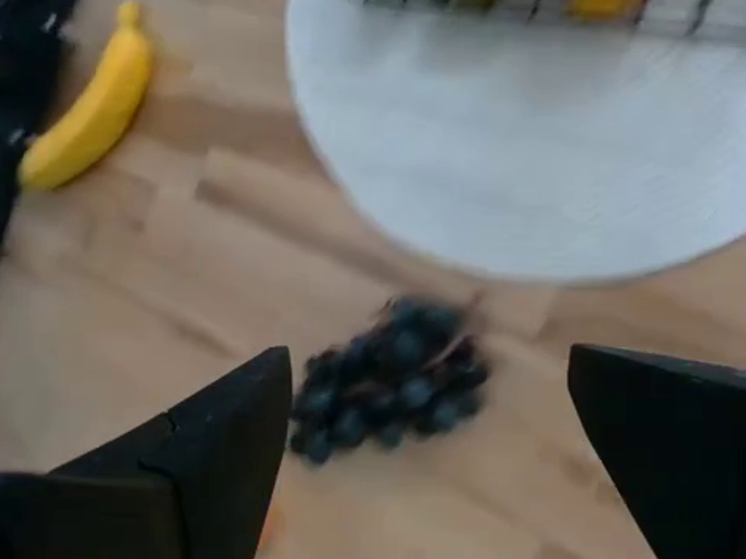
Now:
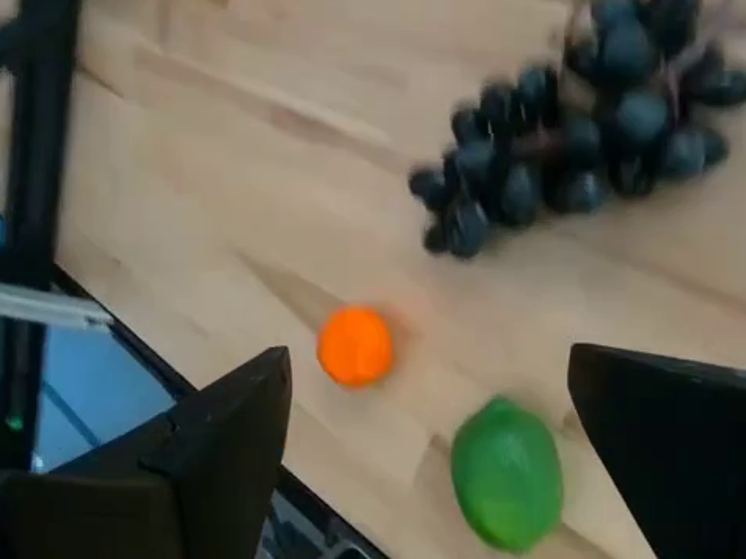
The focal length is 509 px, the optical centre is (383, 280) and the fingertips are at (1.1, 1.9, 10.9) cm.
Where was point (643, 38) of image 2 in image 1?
[418, 342]
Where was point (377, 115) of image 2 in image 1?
[256, 339]
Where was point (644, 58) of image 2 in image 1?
[417, 356]
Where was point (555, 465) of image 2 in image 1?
out of view
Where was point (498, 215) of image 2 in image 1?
[337, 439]
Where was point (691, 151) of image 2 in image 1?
[447, 415]
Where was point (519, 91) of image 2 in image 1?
[346, 358]
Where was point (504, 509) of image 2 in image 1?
out of view
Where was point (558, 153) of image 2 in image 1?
[370, 405]
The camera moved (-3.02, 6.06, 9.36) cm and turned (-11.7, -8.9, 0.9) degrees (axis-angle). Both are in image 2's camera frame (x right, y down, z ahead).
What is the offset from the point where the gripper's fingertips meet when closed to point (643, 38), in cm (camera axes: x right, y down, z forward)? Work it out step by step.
Match in image 1: (418, 342)
Lens distortion: small
Corrected for the turn = (418, 342) rotated by (11.7, 8.9, -0.9) degrees = (499, 236)
Parallax in y = 236 - 38 = 198 px
Pixels from centre = 236 - 280 = -44 px
Depth = (focal length * move down - pixels from centre * move ahead) / parallax = (509 * 6.06 - (-44) * 9.36) / 198 = (3084.54 - (-411.84)) / 198 = 3496.38 / 198 = 17.7 cm
Right of the camera: about 9.2 cm
Down from the camera: about -8.5 cm
From the fingertips = (right, down, depth) - fingertips = (9.2, -8.5, 17.7) - (1.1, 1.9, 10.9) = (8.1, -10.4, 6.8) cm
Between the fingers? no
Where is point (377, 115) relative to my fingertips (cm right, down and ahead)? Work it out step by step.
Match in image 1: (256, 339)
Lens distortion: small
Corrected for the turn = (256, 339) rotated by (11.7, 8.9, -0.9) degrees = (338, 236)
Parallax in y = 236 - 115 = 121 px
Pixels from centre = 236 - 280 = -44 px
Depth = (focal length * move down - pixels from centre * move ahead) / parallax = (509 * 6.06 - (-44) * 9.36) / 121 = (3084.54 - (-411.84)) / 121 = 3496.38 / 121 = 28.9 cm
Right of the camera = (x - centre x) * depth / focal length = (377 - 383) * 28.9 / 509 = -0.3 cm
Down from the camera = (y - centre y) * depth / focal length = (115 - 280) * 28.9 / 509 = -9.4 cm
From the fingertips = (right, down, depth) - fingertips = (-0.3, -9.4, 28.9) - (1.1, 1.9, 10.9) = (-1.4, -11.3, 18.0) cm
Between the fingers? no
